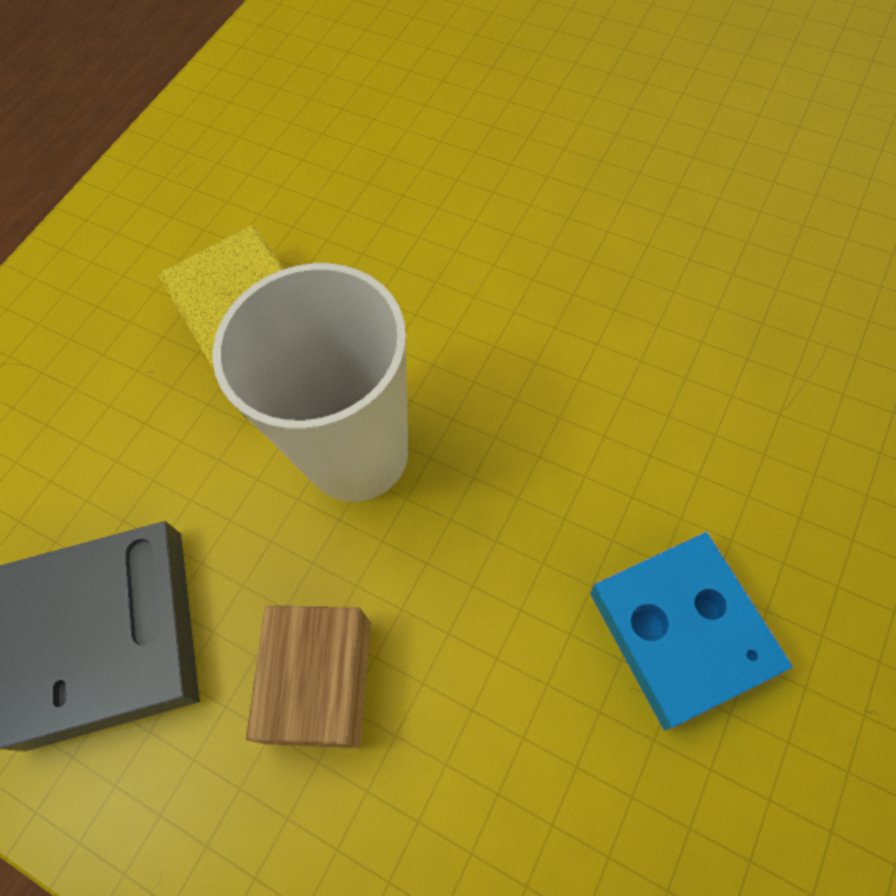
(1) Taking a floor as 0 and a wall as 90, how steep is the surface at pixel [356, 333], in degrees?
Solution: 84°.
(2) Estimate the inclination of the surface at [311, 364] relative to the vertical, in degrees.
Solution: 6°.
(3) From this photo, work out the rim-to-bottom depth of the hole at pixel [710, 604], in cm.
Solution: 1.5 cm.
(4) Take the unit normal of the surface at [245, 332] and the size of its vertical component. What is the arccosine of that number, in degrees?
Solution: 84°.
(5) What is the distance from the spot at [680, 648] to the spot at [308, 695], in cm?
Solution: 15.4 cm.
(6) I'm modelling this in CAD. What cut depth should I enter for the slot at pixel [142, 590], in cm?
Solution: 0.4 cm.
